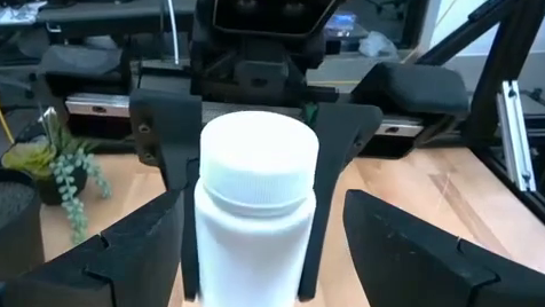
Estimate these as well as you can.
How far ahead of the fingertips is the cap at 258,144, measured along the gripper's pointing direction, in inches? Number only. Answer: 0.2
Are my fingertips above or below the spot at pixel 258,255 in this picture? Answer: above
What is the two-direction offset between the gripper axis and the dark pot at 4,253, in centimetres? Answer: left by 20.8 / down by 15.5
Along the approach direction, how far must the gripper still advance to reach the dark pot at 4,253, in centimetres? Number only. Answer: 18.4
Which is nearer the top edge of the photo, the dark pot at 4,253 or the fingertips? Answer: the fingertips
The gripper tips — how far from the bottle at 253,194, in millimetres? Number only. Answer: 8
